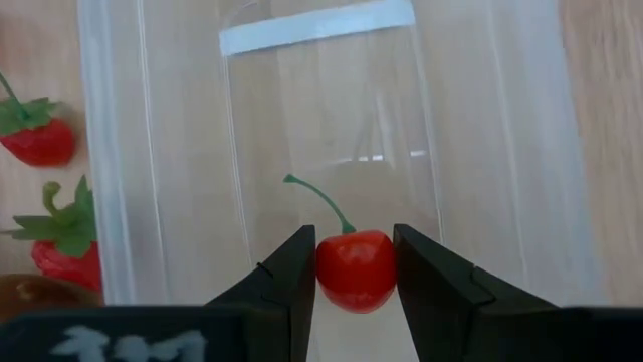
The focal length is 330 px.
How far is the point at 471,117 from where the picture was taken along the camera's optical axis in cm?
12.8

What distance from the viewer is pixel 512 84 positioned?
0.127 metres

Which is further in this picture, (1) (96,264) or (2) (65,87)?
(2) (65,87)

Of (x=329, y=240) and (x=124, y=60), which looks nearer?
(x=329, y=240)

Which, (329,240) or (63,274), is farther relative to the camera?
(63,274)

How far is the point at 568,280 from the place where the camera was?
0.398 ft

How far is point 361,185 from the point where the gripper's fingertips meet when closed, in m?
0.029

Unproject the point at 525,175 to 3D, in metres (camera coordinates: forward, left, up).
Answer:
(0.125, -0.078, 0.003)

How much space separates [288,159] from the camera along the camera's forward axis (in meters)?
0.136

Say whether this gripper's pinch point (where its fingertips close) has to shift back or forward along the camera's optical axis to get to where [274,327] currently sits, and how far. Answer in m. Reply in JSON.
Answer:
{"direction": "back", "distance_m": 0.058}

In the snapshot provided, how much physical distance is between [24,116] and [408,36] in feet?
0.534

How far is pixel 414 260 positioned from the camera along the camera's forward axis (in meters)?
0.084

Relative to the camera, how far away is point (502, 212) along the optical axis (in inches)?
4.93

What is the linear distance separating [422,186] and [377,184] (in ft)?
0.058

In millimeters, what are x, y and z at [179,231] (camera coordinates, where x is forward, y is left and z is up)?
(140, 62, -21)

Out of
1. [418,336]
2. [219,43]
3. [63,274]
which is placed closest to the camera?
[418,336]

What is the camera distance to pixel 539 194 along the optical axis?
0.407 feet

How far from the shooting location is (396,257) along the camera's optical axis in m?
0.098

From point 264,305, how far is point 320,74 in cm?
10.4

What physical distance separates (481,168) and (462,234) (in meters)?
0.027

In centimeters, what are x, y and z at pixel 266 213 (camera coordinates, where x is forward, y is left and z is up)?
(13.6, 2.4, -1.3)

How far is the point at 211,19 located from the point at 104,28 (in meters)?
0.052

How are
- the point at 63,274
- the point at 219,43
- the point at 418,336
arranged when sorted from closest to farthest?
the point at 418,336, the point at 63,274, the point at 219,43

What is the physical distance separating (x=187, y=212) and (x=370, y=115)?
8.8cm

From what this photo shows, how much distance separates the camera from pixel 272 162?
137 millimetres

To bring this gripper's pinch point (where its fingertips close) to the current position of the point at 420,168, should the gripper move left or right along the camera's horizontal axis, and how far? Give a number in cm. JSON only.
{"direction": "right", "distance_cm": 2.8}

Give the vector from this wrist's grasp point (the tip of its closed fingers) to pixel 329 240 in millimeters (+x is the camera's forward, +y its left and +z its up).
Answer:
(-12, 9, 1)
